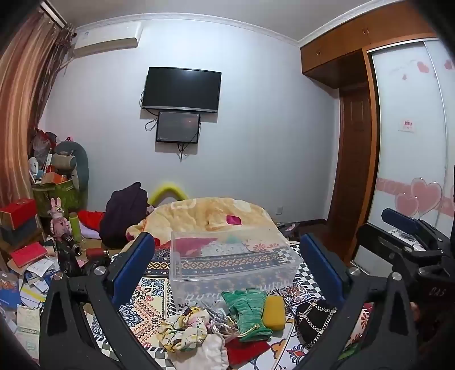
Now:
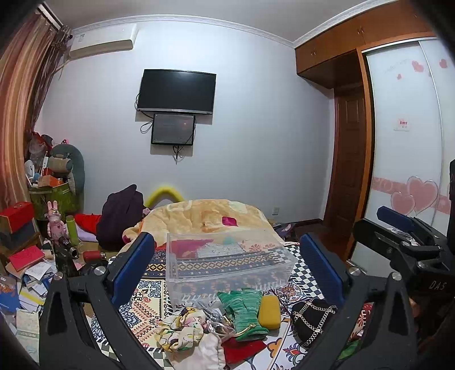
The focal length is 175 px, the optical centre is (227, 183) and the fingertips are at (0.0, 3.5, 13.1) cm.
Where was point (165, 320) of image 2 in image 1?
[168, 319]
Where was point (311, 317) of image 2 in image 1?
[316, 318]
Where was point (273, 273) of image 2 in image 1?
[277, 273]
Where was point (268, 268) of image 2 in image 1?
[272, 268]
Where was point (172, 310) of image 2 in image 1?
[175, 309]
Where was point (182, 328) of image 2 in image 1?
[185, 329]
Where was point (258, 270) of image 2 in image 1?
[262, 270]
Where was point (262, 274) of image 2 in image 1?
[266, 274]
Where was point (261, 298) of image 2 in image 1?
[265, 298]
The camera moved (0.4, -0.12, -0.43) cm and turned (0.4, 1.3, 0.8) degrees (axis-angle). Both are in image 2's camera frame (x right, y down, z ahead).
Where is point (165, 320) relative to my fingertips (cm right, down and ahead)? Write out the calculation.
In image 1: (168, 319)
Lens distortion: too large to triangulate
Depth ≈ 20.5 cm
Right of the camera ≈ -10.0 cm
Down from the camera ≈ 22.0 cm
From the fingertips = (right, down, depth) - fingertips = (-10.0, 22.0, 20.5) - (0.0, 3.5, 13.1) = (-10.0, 18.5, 7.4) cm
Between the fingers? no
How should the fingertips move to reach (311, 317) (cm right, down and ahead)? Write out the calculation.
In image 1: (316, 318)
Lens distortion: too large to triangulate
Depth ≈ 21.4 cm
Right of the camera ≈ 14.8 cm
Down from the camera ≈ 23.7 cm
From the fingertips = (right, down, depth) - fingertips = (14.8, 23.7, 21.4) - (0.0, 3.5, 13.1) = (14.8, 20.2, 8.3) cm
Between the fingers? no
